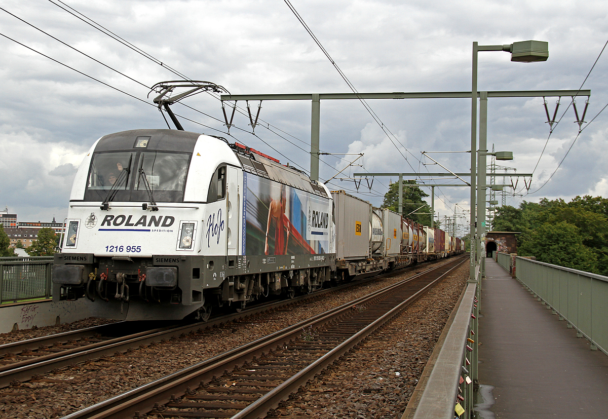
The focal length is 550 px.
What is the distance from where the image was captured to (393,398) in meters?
6.53

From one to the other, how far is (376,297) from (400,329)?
237 inches

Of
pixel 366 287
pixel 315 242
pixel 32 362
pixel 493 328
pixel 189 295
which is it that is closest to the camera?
pixel 32 362

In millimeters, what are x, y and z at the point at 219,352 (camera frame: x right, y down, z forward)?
(-1367, 2310, 8922)

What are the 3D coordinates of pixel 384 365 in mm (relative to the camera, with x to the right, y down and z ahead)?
(1214, 2360, 8375)

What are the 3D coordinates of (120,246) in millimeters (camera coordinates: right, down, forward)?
(-3196, 654, 9664)

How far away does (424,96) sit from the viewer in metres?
23.0

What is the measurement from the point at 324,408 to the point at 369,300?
1108 centimetres

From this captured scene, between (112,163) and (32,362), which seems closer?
(32,362)

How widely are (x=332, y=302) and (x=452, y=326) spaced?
1151 centimetres

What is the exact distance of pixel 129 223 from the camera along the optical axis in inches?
384

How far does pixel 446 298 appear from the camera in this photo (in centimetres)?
1920

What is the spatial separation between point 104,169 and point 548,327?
942 cm

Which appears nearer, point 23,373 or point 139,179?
point 23,373

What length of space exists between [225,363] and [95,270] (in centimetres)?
347

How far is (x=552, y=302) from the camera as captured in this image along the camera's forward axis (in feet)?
45.5

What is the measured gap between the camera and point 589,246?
192 ft

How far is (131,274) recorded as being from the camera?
9523 millimetres

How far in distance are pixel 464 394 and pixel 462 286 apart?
2087cm

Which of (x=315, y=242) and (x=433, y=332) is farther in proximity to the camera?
(x=315, y=242)

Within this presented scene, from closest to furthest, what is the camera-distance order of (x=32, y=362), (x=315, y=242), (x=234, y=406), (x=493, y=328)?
(x=234, y=406)
(x=32, y=362)
(x=493, y=328)
(x=315, y=242)

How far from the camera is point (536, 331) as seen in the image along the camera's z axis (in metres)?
11.0

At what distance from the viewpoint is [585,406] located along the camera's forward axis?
616cm
